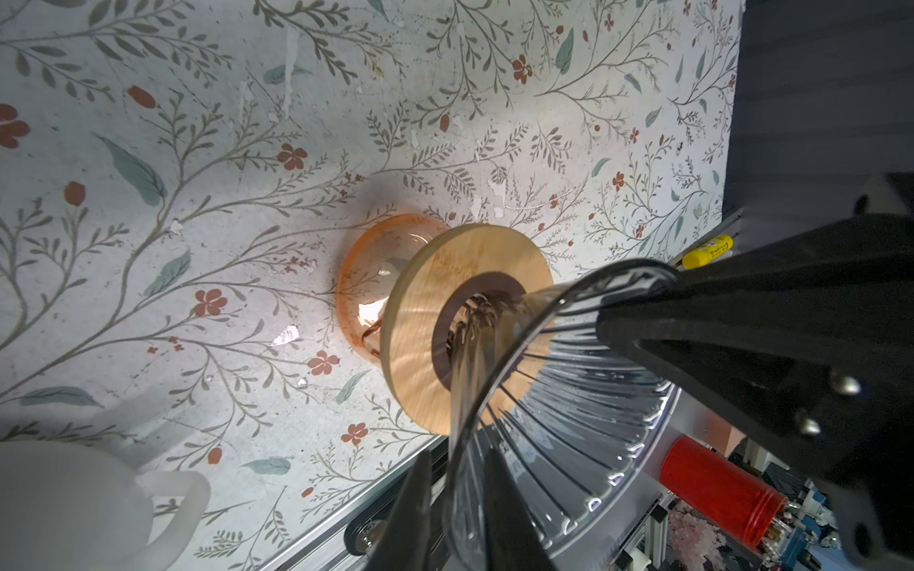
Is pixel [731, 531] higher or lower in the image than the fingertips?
Lower
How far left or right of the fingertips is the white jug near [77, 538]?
Left by 154mm
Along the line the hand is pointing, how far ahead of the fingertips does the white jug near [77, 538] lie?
14mm
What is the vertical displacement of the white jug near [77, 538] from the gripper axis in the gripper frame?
Down by 57mm
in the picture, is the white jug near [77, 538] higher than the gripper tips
No
